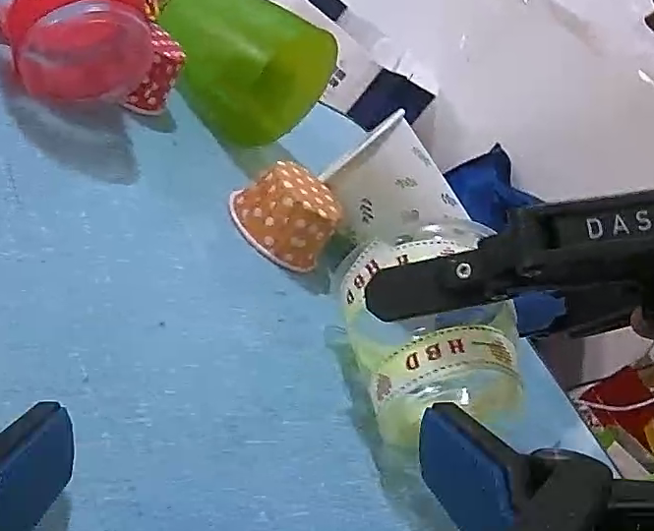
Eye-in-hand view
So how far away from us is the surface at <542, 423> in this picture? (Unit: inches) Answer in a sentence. In this image, the depth of the surface at <542, 423> is roughly 16 in.
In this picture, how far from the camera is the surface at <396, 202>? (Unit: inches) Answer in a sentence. The z-distance from the camera to the surface at <396, 202> is 13 in.
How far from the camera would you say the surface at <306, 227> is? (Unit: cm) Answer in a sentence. The estimated depth of the surface at <306, 227> from the camera is 31 cm.
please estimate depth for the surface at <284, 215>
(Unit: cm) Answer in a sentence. In this image, the depth of the surface at <284, 215> is roughly 31 cm.
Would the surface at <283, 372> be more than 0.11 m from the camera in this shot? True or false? true
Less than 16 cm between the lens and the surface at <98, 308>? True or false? false
